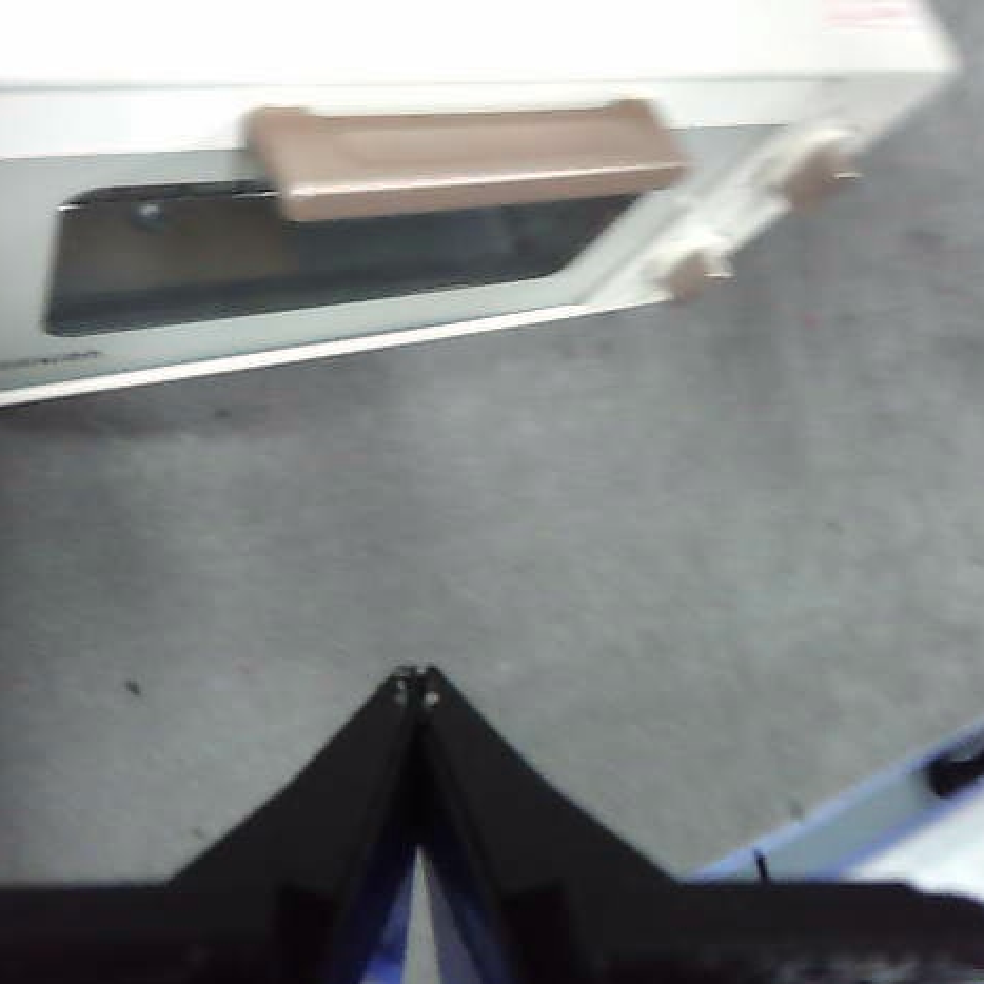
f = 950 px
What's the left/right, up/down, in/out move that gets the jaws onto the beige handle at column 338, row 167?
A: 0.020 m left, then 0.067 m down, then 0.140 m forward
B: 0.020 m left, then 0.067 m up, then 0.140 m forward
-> B
